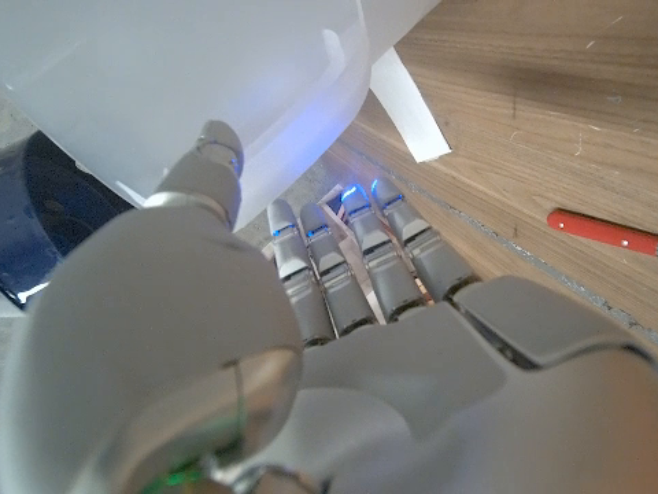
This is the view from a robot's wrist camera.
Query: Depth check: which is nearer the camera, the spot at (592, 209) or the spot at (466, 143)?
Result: The spot at (592, 209) is closest.
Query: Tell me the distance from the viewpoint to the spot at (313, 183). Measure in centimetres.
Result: About 109.9 cm.
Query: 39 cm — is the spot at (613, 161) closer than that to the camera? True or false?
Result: True.
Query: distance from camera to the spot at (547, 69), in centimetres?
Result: The camera is 21.0 cm from the spot at (547, 69).
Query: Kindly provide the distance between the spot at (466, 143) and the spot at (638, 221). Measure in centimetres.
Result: Somewhere around 17.1 cm.
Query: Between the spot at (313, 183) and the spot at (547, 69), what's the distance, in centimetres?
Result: I get 91.8 cm.
